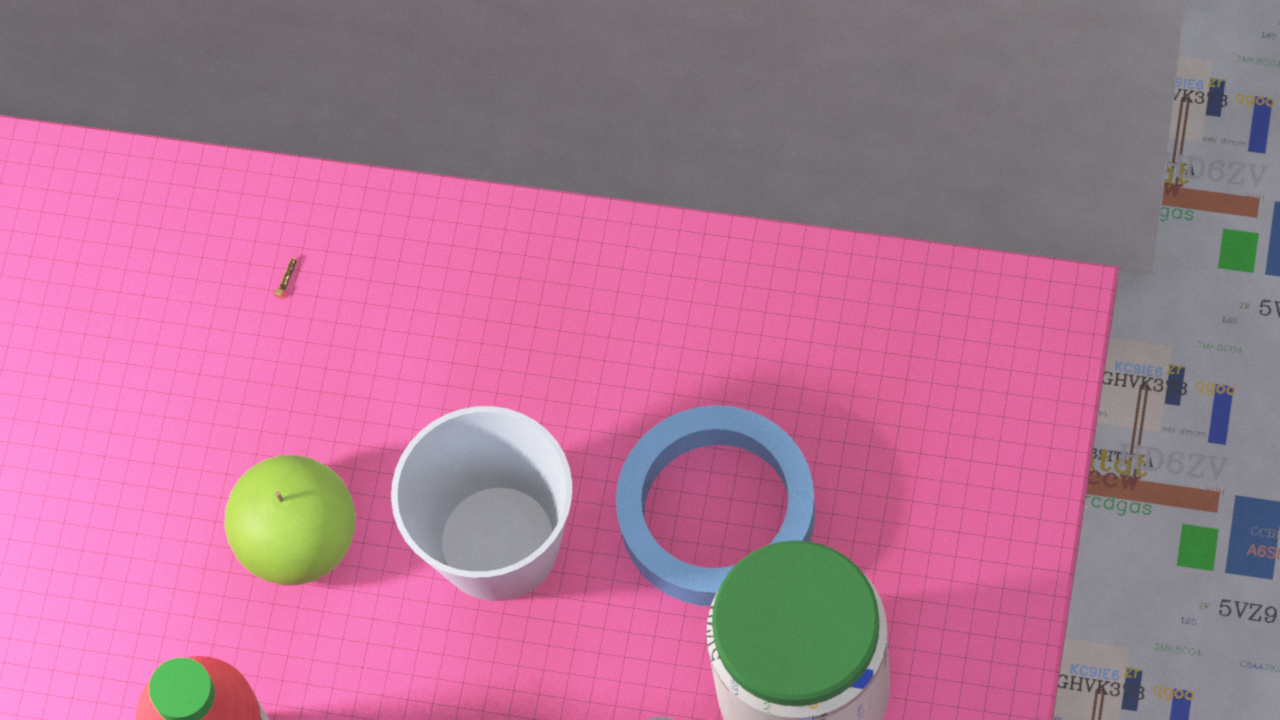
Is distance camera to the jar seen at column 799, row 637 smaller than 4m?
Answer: Yes.
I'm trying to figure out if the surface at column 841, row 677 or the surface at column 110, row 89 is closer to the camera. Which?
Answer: surface at column 841, row 677
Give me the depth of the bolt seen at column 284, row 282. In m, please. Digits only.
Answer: 2.15
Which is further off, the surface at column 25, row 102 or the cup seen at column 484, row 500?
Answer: surface at column 25, row 102
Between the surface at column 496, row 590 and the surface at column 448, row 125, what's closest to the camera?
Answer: surface at column 496, row 590
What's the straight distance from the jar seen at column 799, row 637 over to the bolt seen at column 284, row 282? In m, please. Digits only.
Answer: 0.38
